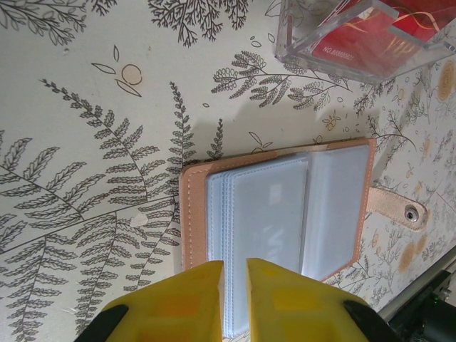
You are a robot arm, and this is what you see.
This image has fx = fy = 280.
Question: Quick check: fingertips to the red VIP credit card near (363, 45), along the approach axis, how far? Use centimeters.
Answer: 8.9 cm

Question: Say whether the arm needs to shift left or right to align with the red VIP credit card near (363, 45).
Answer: Right

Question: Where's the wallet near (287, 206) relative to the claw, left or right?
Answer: Right

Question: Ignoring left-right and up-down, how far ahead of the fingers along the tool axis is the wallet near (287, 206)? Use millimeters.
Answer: 61 mm

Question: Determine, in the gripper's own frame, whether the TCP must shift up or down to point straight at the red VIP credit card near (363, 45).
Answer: Up

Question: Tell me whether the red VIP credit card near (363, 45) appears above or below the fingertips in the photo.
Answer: Above

